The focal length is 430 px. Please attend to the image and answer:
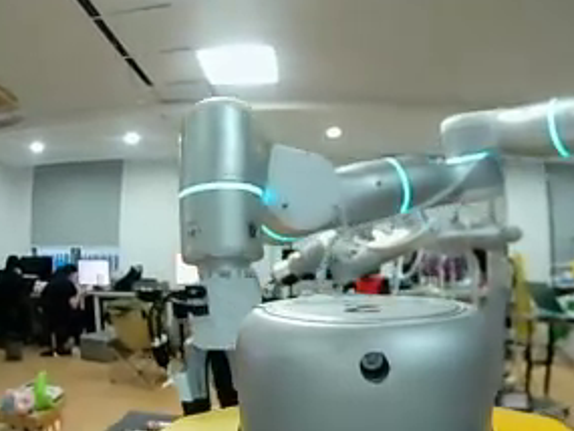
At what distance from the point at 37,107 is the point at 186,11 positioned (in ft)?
7.68

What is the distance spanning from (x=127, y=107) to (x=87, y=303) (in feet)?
8.16

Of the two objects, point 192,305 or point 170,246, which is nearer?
point 192,305

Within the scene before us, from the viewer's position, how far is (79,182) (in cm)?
521.2

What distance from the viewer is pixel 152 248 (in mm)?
5140

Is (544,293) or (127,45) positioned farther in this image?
(127,45)

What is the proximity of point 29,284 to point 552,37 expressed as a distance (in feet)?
19.91

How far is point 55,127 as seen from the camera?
4.21 metres

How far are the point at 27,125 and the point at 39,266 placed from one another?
6.193 feet

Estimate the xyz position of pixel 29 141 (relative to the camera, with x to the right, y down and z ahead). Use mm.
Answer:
(-3201, -888, 4484)

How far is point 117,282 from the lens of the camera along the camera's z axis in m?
4.90

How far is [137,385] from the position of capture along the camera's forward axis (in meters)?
3.40

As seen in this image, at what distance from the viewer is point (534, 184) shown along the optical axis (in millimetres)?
4179

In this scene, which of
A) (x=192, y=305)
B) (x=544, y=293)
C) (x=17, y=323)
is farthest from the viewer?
(x=17, y=323)

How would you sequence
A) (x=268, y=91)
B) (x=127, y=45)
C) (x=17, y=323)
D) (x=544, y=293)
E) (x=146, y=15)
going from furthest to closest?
(x=17, y=323)
(x=268, y=91)
(x=127, y=45)
(x=146, y=15)
(x=544, y=293)

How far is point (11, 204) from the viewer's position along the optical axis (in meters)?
4.99

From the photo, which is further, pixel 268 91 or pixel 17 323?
pixel 17 323

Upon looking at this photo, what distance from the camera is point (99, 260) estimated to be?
5.08m

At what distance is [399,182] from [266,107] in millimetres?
3556

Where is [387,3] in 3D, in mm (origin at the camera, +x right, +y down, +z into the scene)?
(579, -1351, 2404)

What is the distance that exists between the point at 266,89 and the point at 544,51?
94.93 inches

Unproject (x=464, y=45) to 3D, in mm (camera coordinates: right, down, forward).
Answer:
(1268, -1294, 2804)

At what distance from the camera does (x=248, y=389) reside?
3.05 inches
